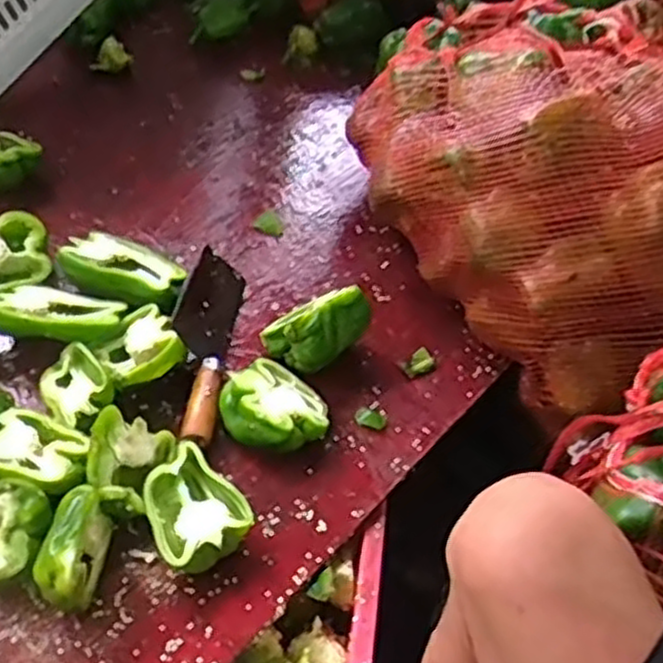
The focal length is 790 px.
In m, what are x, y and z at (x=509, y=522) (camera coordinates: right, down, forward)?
(0.099, 0.108, 0.442)

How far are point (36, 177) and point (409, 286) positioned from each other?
1.409 ft

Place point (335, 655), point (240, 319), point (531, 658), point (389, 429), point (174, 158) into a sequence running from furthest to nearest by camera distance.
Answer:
point (174, 158) → point (240, 319) → point (389, 429) → point (335, 655) → point (531, 658)

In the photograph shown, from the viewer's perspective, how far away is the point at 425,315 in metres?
0.808

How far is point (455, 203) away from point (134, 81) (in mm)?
496

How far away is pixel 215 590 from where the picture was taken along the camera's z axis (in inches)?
23.61

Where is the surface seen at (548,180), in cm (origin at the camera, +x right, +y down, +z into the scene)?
(18.4, -12.6, 71.8)

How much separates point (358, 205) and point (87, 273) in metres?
0.316

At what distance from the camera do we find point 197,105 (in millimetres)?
1002

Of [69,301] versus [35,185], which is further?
[35,185]

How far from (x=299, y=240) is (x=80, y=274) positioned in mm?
239

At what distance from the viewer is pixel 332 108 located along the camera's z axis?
1.006 meters

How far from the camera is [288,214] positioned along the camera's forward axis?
892 mm

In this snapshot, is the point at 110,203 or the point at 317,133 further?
the point at 317,133

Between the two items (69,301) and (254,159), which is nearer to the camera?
(69,301)

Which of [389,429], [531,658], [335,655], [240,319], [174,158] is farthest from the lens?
[174,158]

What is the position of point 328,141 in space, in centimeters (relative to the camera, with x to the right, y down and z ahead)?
(-0.6, -22.0, 97.1)

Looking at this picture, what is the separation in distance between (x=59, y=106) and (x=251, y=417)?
0.529 metres

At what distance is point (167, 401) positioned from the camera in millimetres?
715

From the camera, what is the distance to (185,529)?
603 mm

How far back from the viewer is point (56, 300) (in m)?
0.733

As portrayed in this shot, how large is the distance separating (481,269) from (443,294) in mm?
78

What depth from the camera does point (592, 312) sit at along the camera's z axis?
71.0 cm
